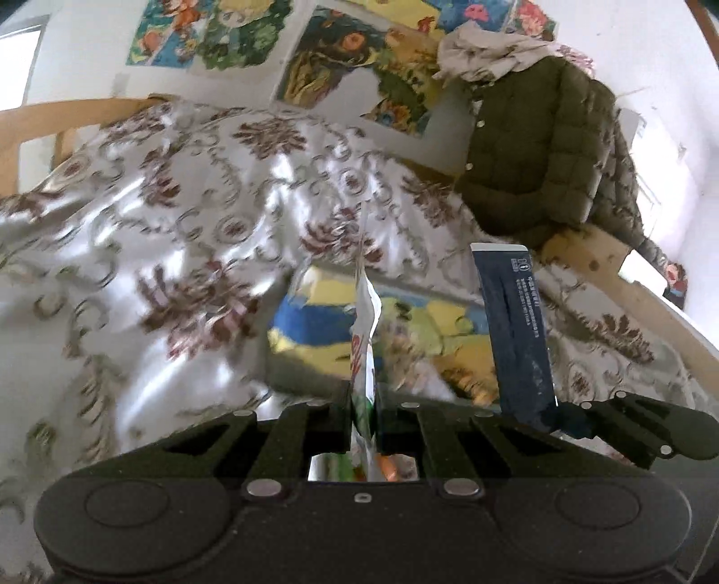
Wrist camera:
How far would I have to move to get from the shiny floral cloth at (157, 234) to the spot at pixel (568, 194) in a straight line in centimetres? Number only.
83.1
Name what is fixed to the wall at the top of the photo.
Colourful pictures
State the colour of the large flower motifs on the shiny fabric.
The large flower motifs are a brownish red.
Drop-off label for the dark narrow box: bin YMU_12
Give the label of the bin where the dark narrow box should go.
The dark narrow box should go in bin YMU_12.
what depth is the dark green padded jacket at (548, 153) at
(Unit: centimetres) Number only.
71.5
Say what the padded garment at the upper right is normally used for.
Keeping the wearer warm
